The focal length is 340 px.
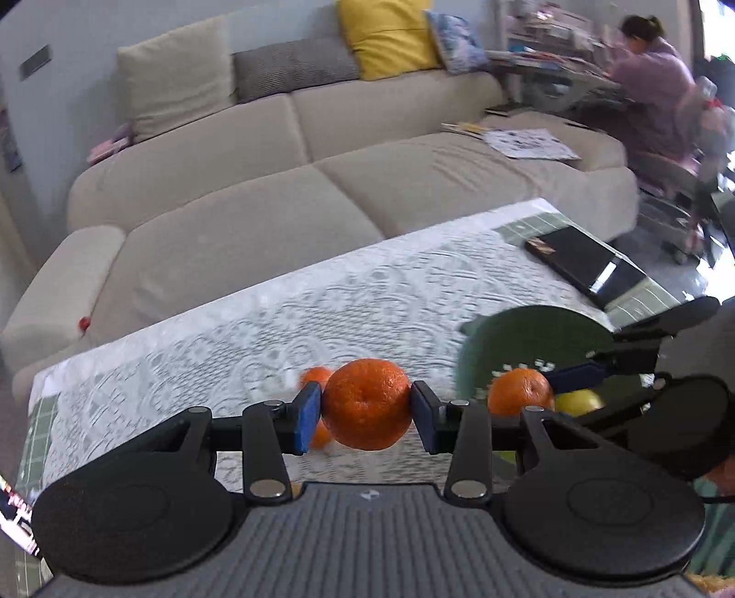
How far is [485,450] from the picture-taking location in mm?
75

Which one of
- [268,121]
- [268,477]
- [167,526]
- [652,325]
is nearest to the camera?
[167,526]

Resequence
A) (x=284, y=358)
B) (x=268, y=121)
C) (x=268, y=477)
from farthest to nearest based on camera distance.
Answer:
(x=268, y=121) → (x=284, y=358) → (x=268, y=477)

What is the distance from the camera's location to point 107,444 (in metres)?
0.352

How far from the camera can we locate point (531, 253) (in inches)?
21.96

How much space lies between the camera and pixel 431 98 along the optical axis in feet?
3.983

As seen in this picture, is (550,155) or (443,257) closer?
(443,257)

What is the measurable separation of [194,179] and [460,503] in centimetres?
126.5

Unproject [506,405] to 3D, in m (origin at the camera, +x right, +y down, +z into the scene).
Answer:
(0.084, 0.060, 0.193)

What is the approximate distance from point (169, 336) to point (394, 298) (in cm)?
38.3

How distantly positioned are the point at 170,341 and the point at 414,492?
0.558 m

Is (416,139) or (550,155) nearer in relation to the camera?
(550,155)

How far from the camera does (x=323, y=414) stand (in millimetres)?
147

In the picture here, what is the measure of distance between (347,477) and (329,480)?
0.019 metres

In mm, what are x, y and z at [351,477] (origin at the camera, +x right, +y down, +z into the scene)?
(-18, 170, 314)

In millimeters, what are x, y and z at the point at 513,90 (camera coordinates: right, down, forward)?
(713, -1073, 1340)

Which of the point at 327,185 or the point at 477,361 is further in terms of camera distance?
the point at 327,185

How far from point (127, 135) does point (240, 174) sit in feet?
1.747

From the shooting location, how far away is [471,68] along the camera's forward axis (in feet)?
3.944

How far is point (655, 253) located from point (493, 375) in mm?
1418

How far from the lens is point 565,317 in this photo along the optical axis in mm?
335

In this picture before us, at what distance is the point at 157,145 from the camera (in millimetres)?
964

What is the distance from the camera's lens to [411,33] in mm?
1094
